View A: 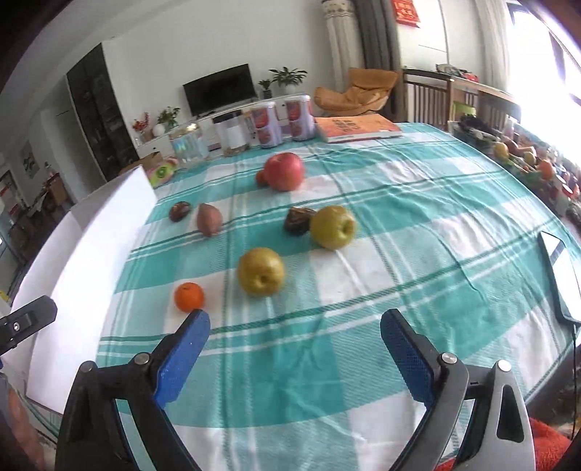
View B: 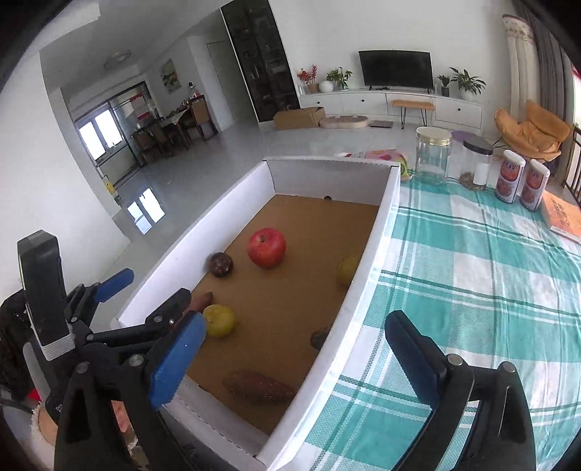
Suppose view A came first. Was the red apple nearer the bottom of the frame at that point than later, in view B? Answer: no
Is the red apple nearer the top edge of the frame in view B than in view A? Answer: no
